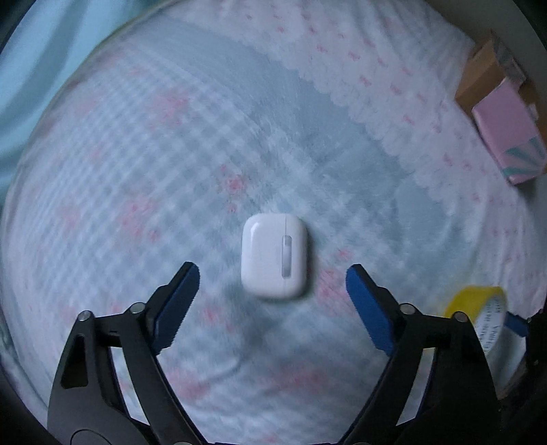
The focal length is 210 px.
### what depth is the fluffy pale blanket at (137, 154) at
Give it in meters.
0.151 m

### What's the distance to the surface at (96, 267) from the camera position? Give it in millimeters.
135 mm

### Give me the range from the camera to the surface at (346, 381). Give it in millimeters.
122 mm

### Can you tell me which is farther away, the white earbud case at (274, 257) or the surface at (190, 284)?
the white earbud case at (274, 257)

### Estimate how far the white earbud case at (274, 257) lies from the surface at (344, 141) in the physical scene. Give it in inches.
4.0 in

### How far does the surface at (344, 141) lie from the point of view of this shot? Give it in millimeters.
153 mm

